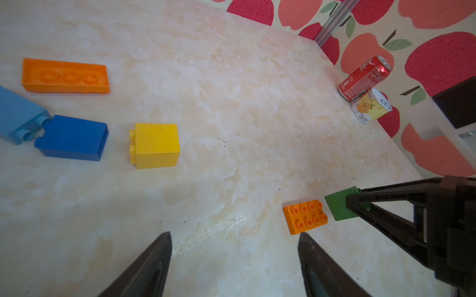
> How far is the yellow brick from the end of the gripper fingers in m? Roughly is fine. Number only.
0.11
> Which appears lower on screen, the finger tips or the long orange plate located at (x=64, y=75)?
the finger tips
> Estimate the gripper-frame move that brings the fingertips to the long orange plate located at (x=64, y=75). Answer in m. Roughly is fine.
left by 0.18 / up by 0.07 / forward by 0.12
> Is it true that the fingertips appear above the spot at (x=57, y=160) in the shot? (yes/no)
no
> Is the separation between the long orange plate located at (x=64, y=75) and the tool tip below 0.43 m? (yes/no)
yes
